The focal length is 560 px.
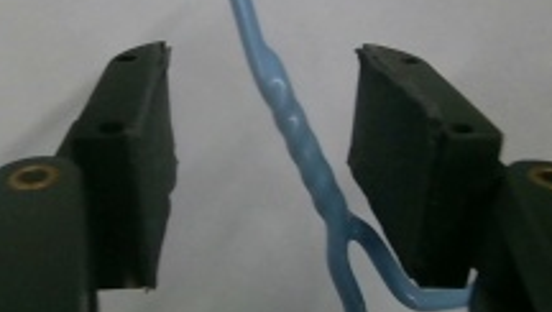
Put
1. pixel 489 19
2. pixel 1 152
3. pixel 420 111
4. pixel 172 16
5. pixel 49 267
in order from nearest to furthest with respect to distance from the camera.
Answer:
pixel 49 267 → pixel 420 111 → pixel 1 152 → pixel 172 16 → pixel 489 19

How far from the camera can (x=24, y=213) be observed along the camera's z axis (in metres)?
0.070

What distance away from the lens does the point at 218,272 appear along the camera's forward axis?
0.470 feet

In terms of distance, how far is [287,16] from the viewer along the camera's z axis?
0.569 ft

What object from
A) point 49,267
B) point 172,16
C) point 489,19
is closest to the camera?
point 49,267

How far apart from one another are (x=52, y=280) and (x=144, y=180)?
1.06 inches

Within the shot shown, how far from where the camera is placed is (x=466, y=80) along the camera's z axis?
18.3cm

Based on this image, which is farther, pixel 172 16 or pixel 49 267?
pixel 172 16

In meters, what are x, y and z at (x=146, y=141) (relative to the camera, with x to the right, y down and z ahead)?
(-0.020, -0.002, 0.086)

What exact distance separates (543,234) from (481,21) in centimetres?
13.8

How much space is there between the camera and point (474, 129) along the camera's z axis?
0.272 feet

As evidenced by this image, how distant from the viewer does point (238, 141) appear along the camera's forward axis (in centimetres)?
15.6

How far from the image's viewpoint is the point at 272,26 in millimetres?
171

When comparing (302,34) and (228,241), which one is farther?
(302,34)

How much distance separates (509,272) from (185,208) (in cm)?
8.8

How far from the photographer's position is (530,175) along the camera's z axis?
0.083 m

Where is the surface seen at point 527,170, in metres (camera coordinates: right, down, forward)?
(0.037, 0.002, 0.084)

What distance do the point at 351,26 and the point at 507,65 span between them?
5.5 centimetres

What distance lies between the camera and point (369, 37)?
179 mm

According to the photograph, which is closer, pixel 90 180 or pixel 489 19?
pixel 90 180

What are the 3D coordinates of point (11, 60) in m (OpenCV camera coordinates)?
(-0.073, -0.026, 0.146)

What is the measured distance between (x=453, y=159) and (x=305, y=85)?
89mm

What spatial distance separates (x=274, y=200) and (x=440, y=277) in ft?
0.222
